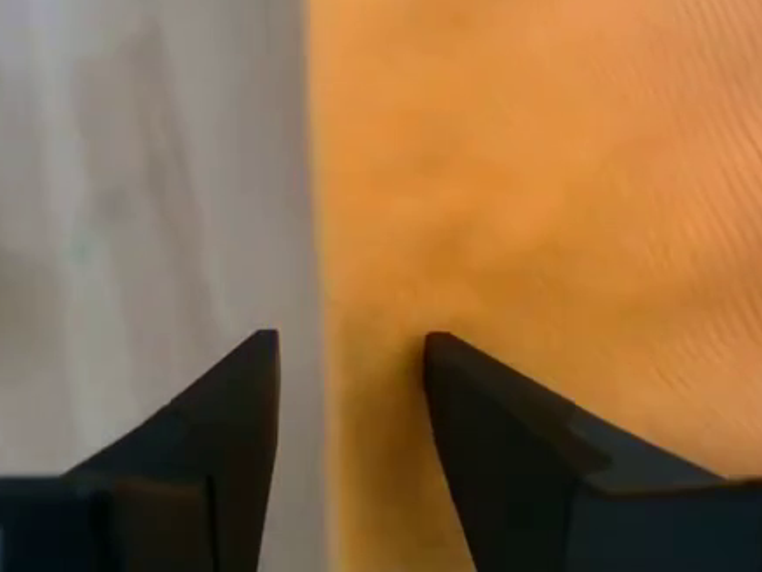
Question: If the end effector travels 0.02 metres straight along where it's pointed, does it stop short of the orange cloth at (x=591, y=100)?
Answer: Yep

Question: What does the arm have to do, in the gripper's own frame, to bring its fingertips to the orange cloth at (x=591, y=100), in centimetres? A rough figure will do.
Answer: The TCP reaches the orange cloth at (x=591, y=100) after a tool-frame translation of 5 centimetres right, 4 centimetres up and 3 centimetres forward.

